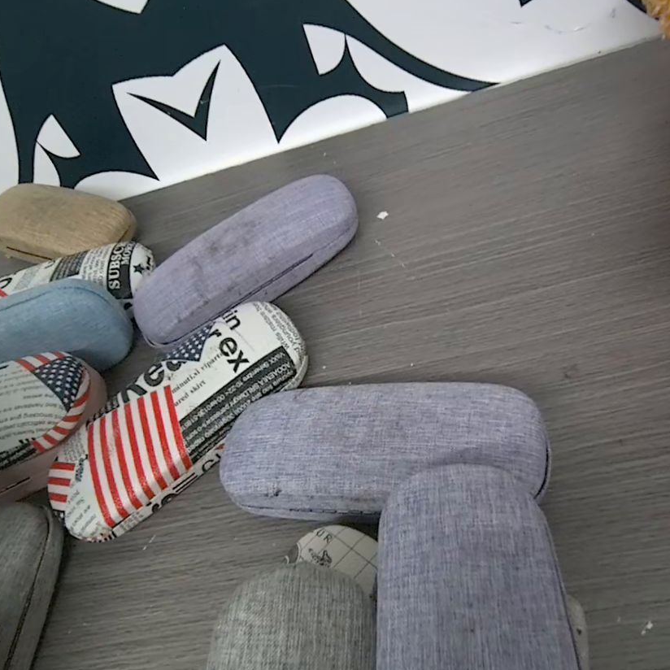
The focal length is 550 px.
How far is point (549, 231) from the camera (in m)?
0.333
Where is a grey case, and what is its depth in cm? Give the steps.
Position in the image: (321, 445)
Edges: (223, 460), (547, 438)
Size in the image = √((547 − 223)² + (460 − 438)²) = 325 px
True size ≈ 15.1 cm
Depth = focal length × true size ÷ size in the image = 550 × 15.1 ÷ 325 = 25.6 cm
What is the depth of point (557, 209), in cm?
34.1
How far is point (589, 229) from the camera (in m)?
0.325
